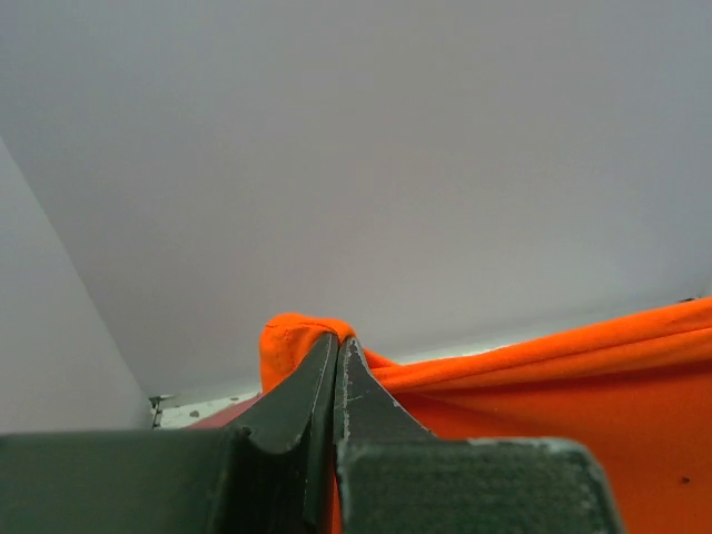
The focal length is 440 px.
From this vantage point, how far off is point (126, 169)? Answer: 0.581 m.
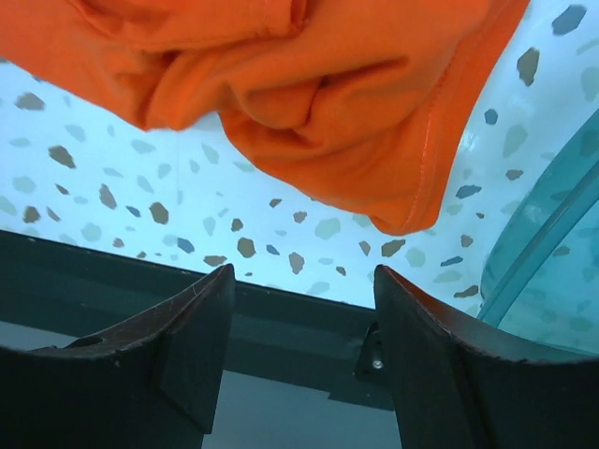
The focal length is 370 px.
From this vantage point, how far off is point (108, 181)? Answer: 0.270 m.
